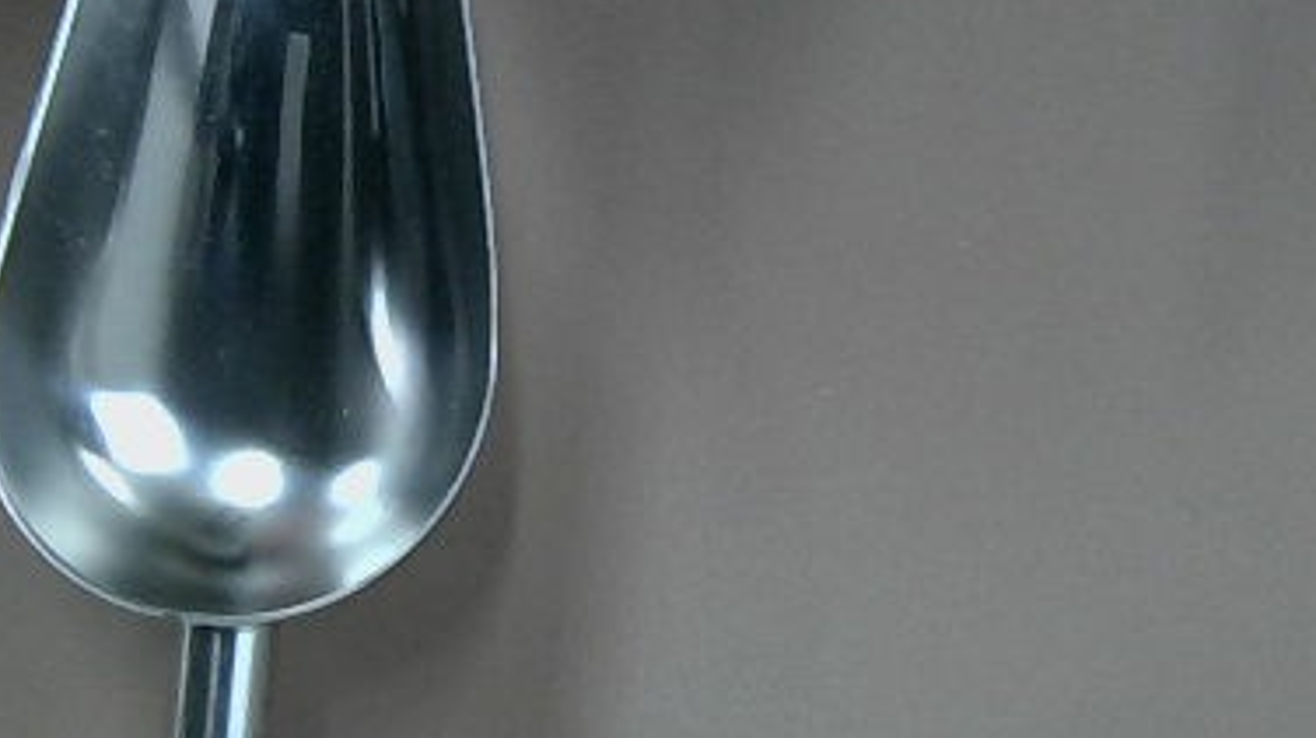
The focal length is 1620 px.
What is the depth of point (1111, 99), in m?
0.317
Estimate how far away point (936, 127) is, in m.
0.320
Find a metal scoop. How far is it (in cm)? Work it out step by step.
Position in the image: (236, 327)
Endpoints: (5, 500), (449, 500)
Span in the image = 449 - 5 = 444 px
Real span: about 8.1 cm
Depth = focal length * real span / span in the image = 1620 * 8.1 / 444 = 29.6 cm
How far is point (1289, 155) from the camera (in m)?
0.316
